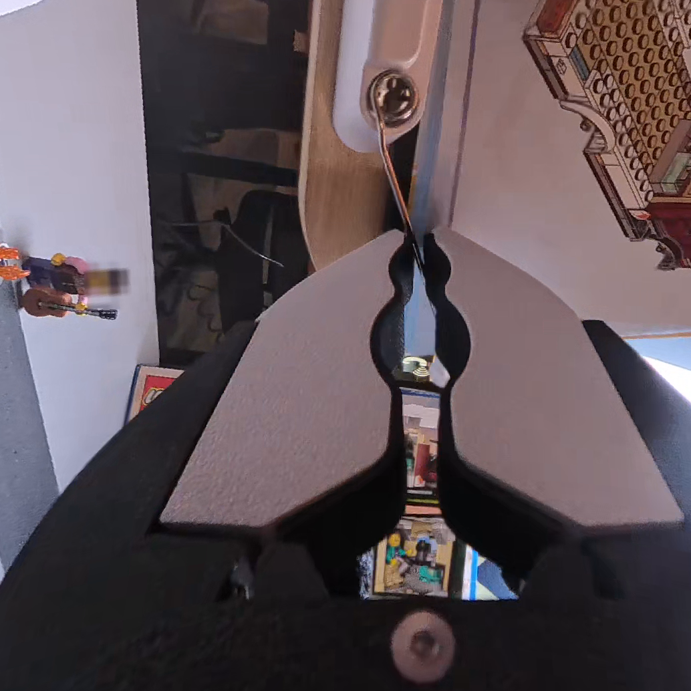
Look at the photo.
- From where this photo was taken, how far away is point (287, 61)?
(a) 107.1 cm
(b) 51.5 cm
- (a) 107.1 cm
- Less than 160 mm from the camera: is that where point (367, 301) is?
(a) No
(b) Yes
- (b) Yes
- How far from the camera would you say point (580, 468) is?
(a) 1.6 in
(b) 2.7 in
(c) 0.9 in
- (b) 2.7 in
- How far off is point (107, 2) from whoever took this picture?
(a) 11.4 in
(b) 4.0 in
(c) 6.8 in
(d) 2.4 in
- (a) 11.4 in
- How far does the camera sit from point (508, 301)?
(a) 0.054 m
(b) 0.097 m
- (b) 0.097 m
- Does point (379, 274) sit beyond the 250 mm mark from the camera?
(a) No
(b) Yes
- (a) No
